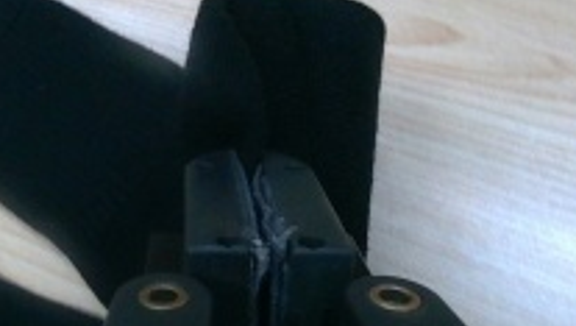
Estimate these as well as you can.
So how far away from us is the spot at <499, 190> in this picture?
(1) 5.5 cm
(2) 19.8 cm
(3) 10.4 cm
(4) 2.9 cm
(2) 19.8 cm
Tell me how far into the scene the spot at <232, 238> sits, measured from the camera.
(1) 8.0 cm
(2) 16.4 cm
(1) 8.0 cm
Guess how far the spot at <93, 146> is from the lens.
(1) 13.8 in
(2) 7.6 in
(2) 7.6 in
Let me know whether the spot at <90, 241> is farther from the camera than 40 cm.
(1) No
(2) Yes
(1) No
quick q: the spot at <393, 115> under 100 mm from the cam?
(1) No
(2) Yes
(1) No
